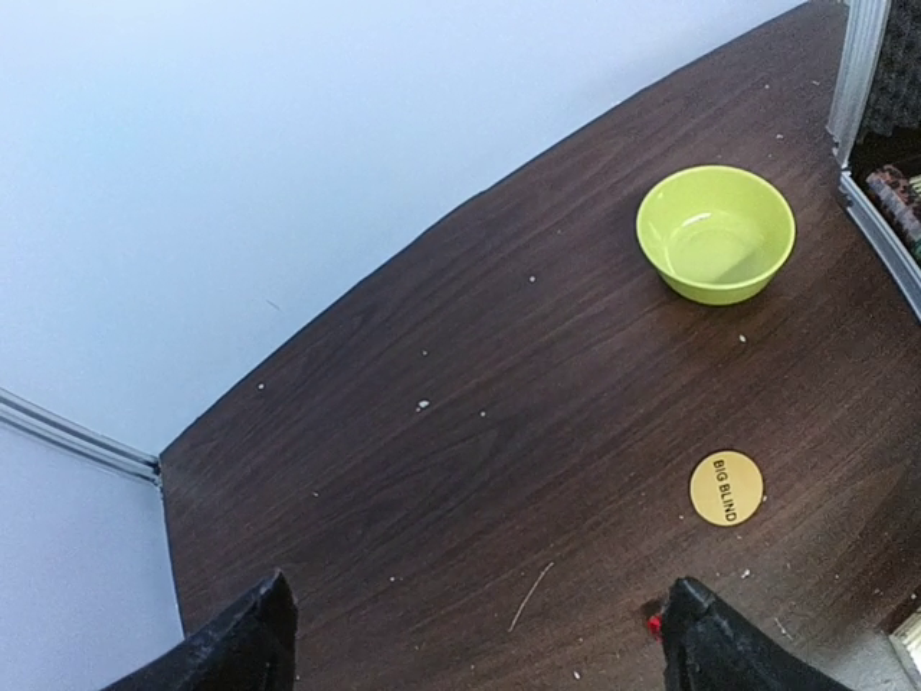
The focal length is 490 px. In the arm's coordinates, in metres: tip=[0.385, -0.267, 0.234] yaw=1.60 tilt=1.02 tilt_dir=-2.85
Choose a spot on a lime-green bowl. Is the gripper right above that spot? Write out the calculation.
Lime-green bowl: pixel (714, 223)
Spot straight below the gripper: (616, 612)
Gap right in the picture: about 0.120 m
Gap up in the picture: about 0.264 m
Picture right, in the arm's axes = (cos(yaw), sin(yaw)) = (cos(1.60), sin(1.60)) = (-0.029, 1.000)
Picture up, in the arm's axes = (-sin(yaw), cos(yaw)) = (-1.000, -0.029)
Move = gap right * picture right + gap up * picture up = 0.120 * (-0.029, 1.000) + 0.264 * (-1.000, -0.029) = (-0.267, 0.112) m
Goal = tip + move = (0.385, -0.267) + (-0.267, 0.112) = (0.118, -0.155) m
Length of the move = sqrt((-0.267)^2 + 0.112^2) = 0.290 m
Lined up (within 0.02 m)? 0.290 >= 0.02, so no
